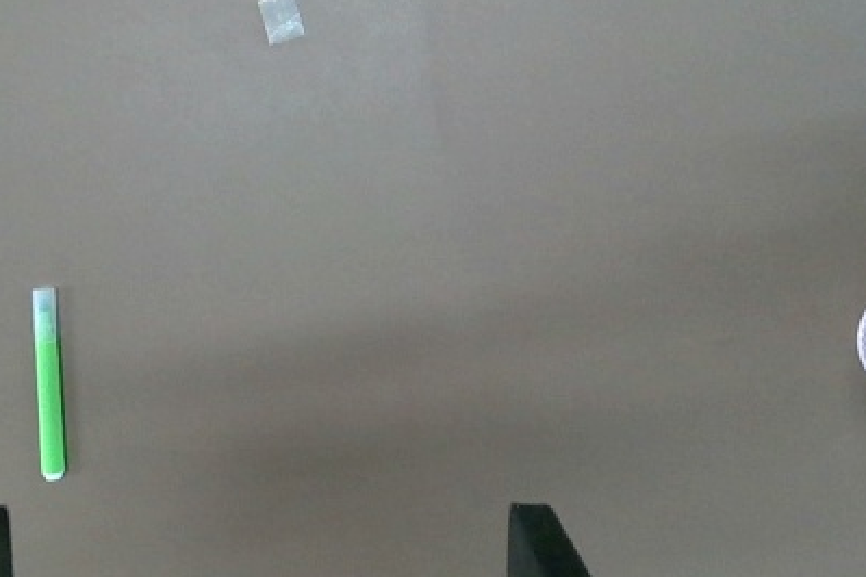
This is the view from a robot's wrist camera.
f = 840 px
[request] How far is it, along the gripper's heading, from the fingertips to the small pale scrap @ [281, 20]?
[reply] 0.407 m
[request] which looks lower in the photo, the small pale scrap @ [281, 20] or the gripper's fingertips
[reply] The gripper's fingertips
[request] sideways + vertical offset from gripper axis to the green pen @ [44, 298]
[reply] Left 0.175 m / down 0.038 m
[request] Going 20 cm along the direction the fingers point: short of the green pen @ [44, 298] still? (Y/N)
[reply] Y
